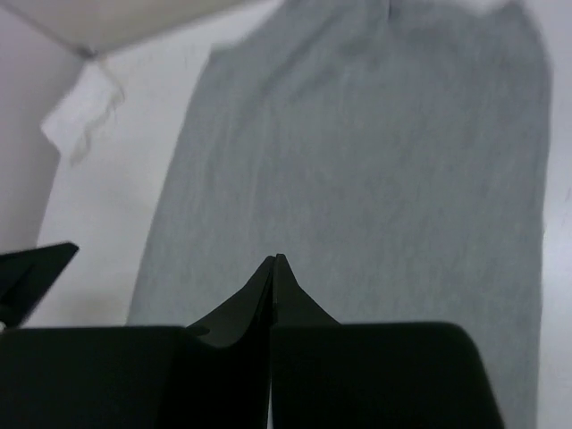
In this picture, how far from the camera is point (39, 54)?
67.1 centimeters

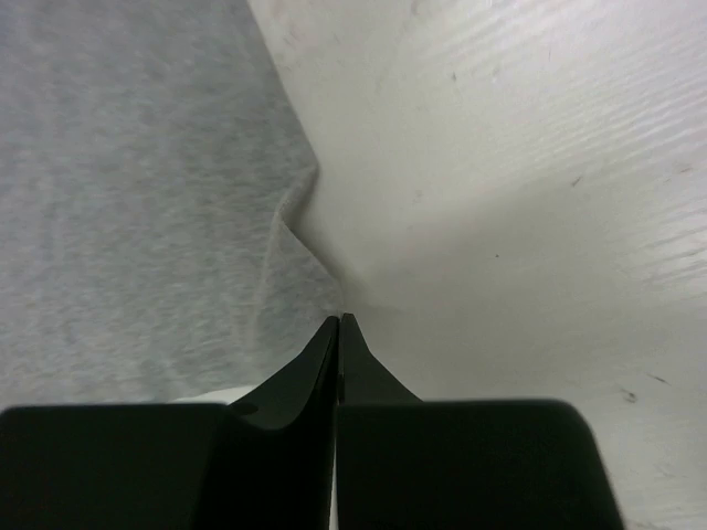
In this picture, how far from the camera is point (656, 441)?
14.3 centimeters

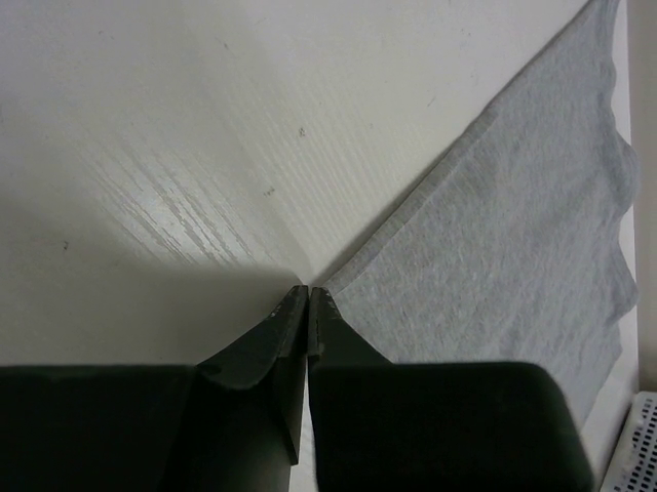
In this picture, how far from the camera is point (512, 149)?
24.3 centimeters

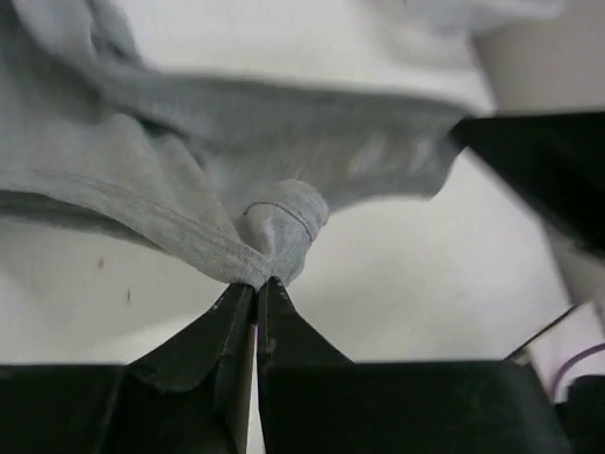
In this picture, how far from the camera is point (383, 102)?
23.1 centimeters

